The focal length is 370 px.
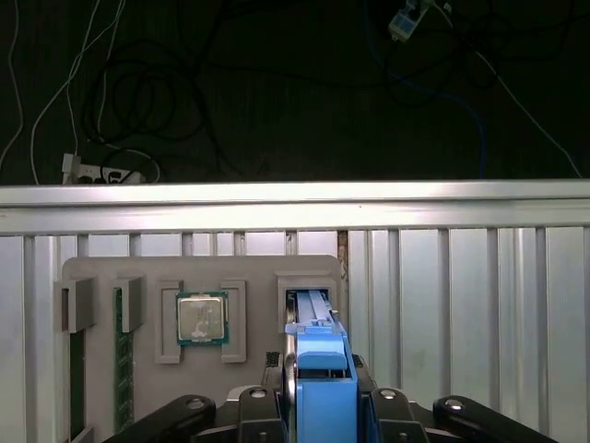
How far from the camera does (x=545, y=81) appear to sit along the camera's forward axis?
1162 millimetres

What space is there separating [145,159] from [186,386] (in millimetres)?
986

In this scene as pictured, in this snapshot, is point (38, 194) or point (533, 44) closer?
point (38, 194)

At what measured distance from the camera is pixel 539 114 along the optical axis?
45.78 inches

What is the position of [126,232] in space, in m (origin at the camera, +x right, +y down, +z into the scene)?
(-0.129, 0.005, 0.279)

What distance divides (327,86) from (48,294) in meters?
1.031

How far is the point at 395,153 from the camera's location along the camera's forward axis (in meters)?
1.145

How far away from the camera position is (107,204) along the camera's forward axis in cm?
27.8

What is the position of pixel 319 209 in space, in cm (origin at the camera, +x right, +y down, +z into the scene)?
(1.9, -1.3, 28.5)

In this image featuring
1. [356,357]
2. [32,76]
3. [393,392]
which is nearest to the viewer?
[393,392]

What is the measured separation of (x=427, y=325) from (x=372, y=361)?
0.170 feet

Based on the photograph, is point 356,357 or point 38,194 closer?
point 356,357

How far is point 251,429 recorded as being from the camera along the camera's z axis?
0.092m

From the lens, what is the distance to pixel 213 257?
275 mm

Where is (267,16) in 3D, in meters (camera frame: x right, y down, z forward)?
(-0.085, -0.654, 1.127)

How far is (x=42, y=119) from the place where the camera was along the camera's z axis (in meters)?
1.119

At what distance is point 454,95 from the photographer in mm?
1151

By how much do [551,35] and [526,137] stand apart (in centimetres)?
33.9

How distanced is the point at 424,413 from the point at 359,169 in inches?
42.05

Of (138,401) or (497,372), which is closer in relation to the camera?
(138,401)

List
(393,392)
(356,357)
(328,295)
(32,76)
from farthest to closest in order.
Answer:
(32,76)
(328,295)
(356,357)
(393,392)

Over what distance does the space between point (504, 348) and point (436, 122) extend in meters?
1.000

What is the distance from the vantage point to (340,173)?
3.729ft
